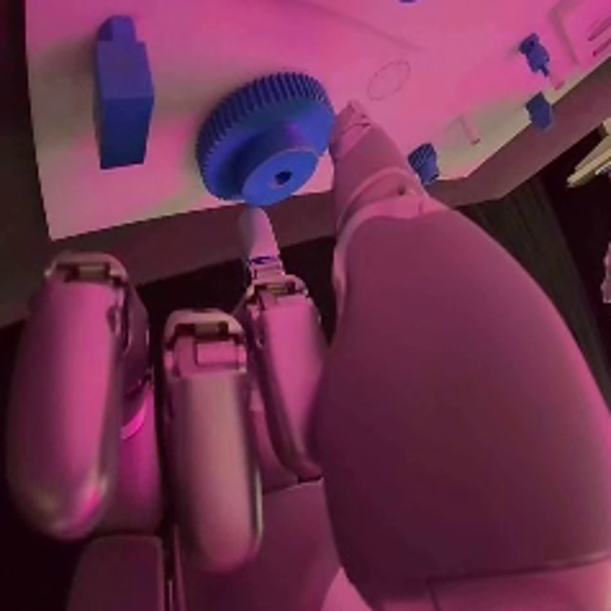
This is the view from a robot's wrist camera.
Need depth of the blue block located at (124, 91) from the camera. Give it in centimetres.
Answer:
6.0 cm
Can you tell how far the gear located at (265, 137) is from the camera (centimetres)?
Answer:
11.9 cm
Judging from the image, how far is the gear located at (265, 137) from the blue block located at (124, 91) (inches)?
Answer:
2.5 in
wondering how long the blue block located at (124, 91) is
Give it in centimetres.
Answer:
3.0 cm
